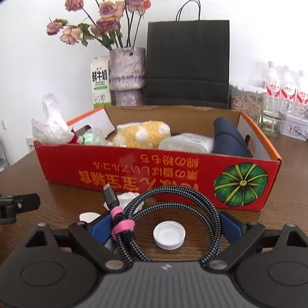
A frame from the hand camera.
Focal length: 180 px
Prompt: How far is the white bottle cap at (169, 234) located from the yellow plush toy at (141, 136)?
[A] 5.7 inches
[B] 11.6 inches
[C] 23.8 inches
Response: A

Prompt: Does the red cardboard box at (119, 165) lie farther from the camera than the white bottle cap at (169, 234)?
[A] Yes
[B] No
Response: A

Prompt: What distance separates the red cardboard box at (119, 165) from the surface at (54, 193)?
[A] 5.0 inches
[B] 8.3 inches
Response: A

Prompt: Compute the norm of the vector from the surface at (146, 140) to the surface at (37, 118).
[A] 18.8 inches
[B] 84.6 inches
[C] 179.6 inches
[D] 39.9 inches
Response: D

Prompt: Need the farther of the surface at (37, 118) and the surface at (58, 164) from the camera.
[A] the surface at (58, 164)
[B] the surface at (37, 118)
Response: B

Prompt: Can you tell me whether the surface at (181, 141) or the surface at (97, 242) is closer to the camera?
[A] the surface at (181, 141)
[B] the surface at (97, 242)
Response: B

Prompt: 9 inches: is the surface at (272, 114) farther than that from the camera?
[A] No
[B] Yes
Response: B

